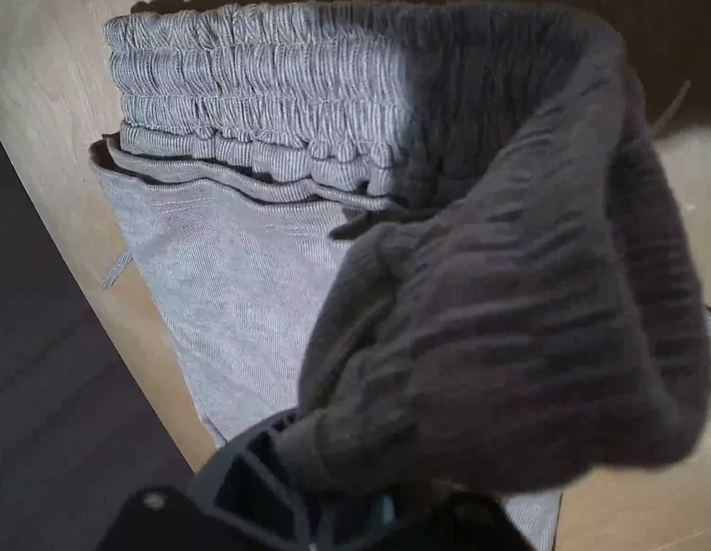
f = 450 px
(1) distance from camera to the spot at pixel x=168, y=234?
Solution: Approximately 22.8 centimetres.
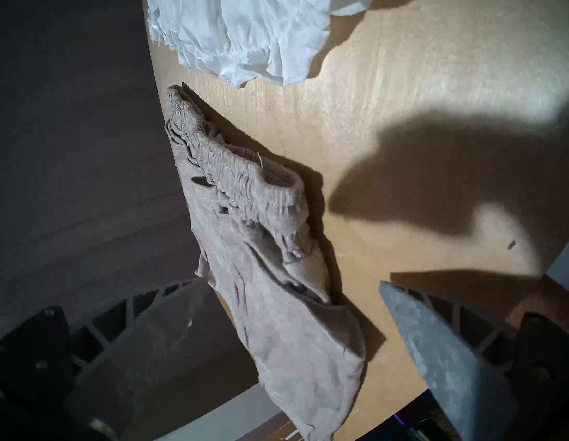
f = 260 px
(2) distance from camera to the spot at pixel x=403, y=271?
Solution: Approximately 11.4 centimetres.
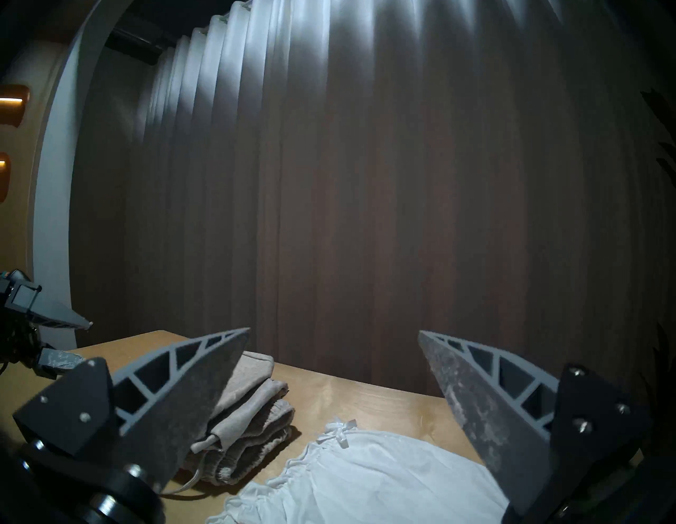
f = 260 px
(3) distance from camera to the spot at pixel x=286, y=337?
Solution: Approximately 123.9 centimetres.
